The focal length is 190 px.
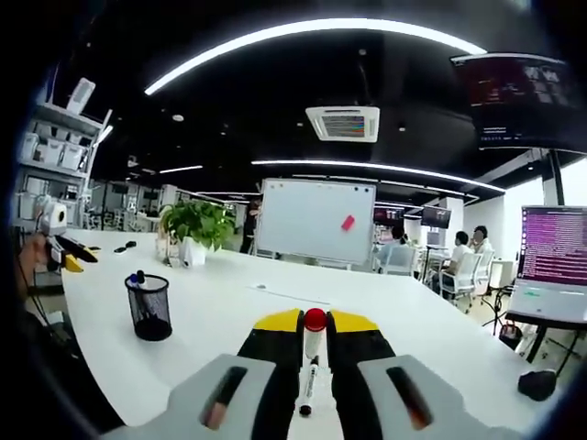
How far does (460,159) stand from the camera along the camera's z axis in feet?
9.485

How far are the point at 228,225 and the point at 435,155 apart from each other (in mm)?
3897

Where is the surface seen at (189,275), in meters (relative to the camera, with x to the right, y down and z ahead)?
(-0.448, 0.195, 0.616)

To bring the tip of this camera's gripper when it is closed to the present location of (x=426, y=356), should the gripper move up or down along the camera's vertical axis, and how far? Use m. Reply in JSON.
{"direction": "down", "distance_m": 0.201}

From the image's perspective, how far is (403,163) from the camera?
3783 mm

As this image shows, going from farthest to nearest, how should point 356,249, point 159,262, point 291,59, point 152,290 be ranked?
point 291,59 → point 356,249 → point 159,262 → point 152,290

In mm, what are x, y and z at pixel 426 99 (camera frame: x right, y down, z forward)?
(1512, -1596, 1742)

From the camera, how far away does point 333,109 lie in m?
2.119

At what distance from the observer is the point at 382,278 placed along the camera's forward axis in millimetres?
980

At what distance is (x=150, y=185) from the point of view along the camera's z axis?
14.447ft

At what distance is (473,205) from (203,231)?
6942 mm

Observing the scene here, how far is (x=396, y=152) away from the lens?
132.91 inches

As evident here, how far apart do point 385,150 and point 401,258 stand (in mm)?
2193

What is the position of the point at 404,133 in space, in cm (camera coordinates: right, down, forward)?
(160.9, -150.4, 266.0)

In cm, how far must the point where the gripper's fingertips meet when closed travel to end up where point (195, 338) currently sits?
29.8

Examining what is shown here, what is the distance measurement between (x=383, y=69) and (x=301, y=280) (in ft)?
7.292

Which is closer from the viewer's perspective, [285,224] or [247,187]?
[285,224]

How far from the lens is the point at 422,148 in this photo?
2982mm

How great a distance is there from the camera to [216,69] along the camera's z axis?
1629 mm

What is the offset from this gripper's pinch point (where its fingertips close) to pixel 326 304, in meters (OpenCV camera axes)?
(0.045, 0.192, 0.428)

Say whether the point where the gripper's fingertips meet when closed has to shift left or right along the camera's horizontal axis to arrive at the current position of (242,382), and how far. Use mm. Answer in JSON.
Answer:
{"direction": "left", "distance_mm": 32}

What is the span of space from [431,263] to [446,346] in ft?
11.759

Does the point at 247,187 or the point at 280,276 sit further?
the point at 247,187

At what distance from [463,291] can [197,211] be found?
3.332 meters

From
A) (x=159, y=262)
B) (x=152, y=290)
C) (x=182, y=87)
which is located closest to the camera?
(x=152, y=290)

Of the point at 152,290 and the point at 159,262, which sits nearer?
the point at 152,290

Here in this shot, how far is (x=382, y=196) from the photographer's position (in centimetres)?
552.9
